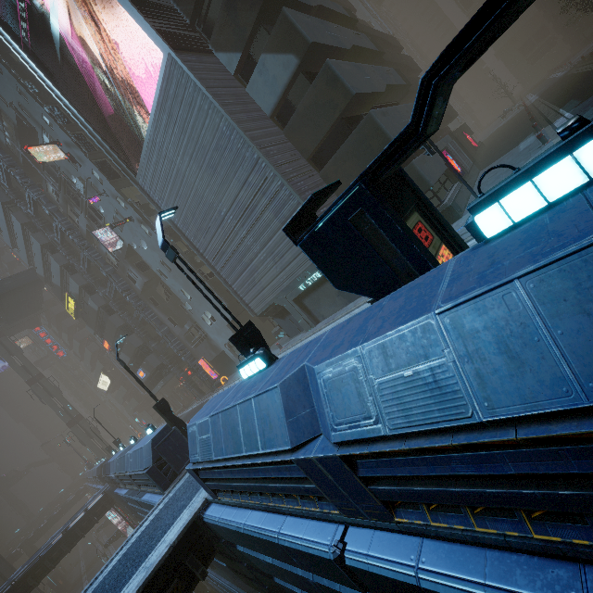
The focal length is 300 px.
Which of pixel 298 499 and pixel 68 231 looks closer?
pixel 298 499

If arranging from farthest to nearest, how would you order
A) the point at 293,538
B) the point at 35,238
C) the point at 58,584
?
the point at 58,584
the point at 35,238
the point at 293,538

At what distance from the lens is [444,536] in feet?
10.5

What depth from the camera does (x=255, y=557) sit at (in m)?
7.02

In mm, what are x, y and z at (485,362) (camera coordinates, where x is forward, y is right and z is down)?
(2297, 1461, 513)

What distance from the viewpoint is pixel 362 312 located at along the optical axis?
4.42m

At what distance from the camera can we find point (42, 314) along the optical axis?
185 ft

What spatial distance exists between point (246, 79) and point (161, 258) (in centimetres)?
1602

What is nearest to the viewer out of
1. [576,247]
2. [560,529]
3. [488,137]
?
[576,247]

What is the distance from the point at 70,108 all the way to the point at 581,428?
92.6 feet

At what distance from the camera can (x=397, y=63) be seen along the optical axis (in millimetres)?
25500

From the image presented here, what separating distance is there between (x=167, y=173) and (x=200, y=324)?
1473 cm

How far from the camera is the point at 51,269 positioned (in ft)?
112

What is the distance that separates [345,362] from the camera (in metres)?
3.50

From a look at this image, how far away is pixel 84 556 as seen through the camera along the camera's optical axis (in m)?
67.1

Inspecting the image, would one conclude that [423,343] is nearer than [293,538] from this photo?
Yes

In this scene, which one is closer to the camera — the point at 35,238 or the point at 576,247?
the point at 576,247

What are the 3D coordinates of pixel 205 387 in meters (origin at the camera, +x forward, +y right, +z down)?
(36.97, -11.38, 11.38)

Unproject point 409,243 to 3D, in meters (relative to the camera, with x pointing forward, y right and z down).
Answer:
(4.16, 1.58, -0.75)

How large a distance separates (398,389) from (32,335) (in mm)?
94516

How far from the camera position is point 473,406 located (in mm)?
2350

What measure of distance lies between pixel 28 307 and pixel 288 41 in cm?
5095

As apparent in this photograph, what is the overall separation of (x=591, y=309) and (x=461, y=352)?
0.85m
